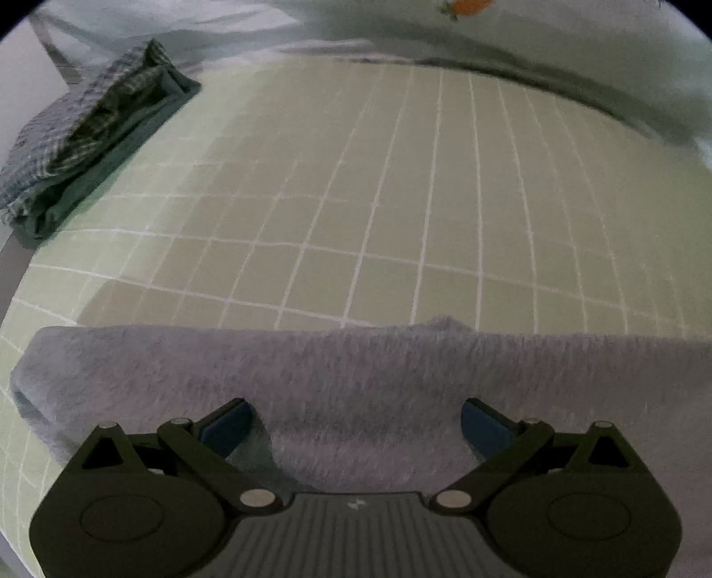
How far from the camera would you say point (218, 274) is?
0.207 meters

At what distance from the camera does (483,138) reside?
257mm

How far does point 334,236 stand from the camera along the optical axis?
21.4 centimetres

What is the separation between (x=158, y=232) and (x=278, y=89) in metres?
0.236

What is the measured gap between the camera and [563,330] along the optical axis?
0.177 metres

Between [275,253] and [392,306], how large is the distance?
8.5cm

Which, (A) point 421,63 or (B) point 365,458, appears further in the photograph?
(A) point 421,63

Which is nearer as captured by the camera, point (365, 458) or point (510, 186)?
point (365, 458)

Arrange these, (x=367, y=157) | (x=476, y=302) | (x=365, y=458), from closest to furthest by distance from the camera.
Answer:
(x=365, y=458) → (x=476, y=302) → (x=367, y=157)

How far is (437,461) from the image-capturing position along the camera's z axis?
131mm

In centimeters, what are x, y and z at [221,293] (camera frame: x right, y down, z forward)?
(-8.7, -1.9, 20.0)

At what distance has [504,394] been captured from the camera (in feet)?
0.462

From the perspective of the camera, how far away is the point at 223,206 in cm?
23.5

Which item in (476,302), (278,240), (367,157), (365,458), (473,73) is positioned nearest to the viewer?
(365,458)

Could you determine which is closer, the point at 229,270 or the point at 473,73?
the point at 229,270

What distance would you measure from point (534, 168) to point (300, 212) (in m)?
0.204

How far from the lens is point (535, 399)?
0.141 meters

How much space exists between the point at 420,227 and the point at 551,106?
296 millimetres

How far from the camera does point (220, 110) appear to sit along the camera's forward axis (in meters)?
0.310

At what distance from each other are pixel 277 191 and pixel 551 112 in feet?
1.091

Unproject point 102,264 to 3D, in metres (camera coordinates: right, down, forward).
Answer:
(-0.222, -0.051, 0.223)

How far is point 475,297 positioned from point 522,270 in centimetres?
4.2

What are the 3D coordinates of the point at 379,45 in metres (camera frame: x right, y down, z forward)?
(0.029, -0.379, 0.334)
